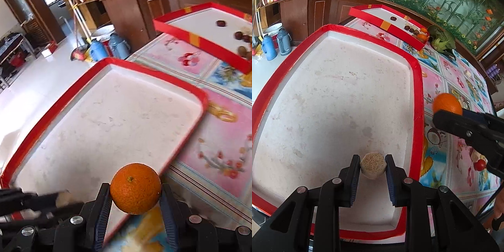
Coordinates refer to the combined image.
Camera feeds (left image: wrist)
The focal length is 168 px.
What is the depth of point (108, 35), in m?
1.40
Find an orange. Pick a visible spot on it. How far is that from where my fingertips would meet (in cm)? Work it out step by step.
Where the fingertips would meet: at (135, 190), depth ≈ 12.9 cm
Orange: at (135, 188), depth ≈ 10.2 cm
Ahead = object depth - fingertip depth = 10.2 - 12.9 = -2.7 cm
Right of the fingertips ≈ 0.0 cm
Down from the fingertips ≈ -0.9 cm
Total distance = √(ahead² + right² + down²) = √((-2.7)² + 0.0² + (-0.9)²) = 2.8 cm
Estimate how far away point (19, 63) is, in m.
2.82
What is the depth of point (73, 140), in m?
0.24
